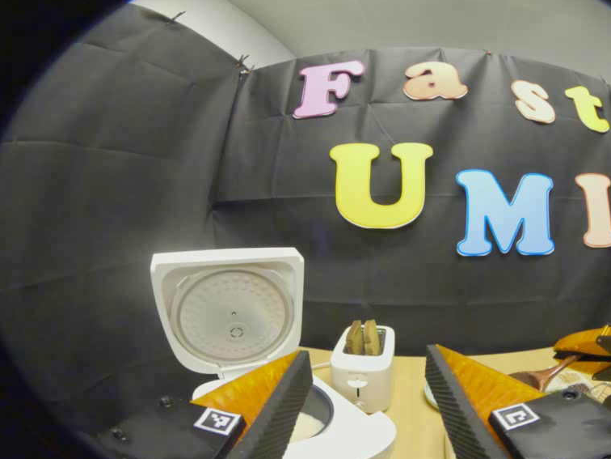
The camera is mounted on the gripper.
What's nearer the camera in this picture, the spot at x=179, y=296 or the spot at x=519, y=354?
The spot at x=179, y=296, it seems.
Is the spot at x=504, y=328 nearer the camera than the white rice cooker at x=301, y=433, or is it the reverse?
The white rice cooker at x=301, y=433 is closest.
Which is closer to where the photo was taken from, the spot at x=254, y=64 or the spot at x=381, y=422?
The spot at x=381, y=422 is nearer.
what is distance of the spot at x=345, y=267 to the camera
Maybe 0.874 m.
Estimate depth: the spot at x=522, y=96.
Around 0.603 m.
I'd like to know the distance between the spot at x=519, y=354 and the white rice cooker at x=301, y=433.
Close to 0.749 m.
